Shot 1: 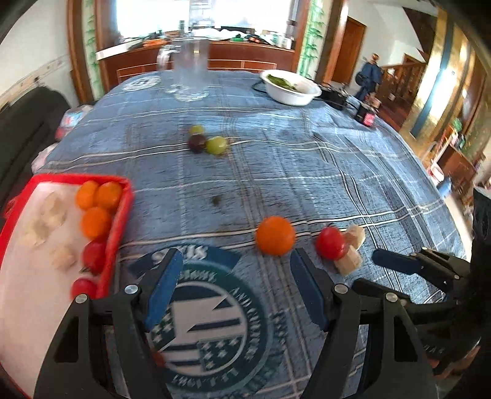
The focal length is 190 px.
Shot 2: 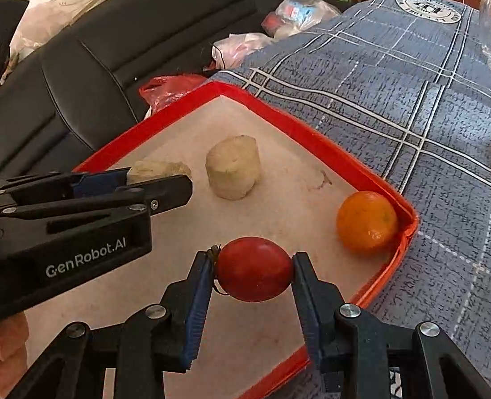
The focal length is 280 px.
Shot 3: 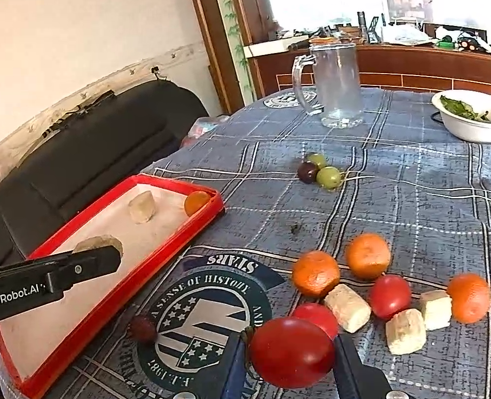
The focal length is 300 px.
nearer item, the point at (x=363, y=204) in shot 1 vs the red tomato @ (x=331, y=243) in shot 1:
the red tomato @ (x=331, y=243) in shot 1
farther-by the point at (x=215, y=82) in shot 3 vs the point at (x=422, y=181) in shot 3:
1389 millimetres
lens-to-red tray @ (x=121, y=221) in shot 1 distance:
152 millimetres
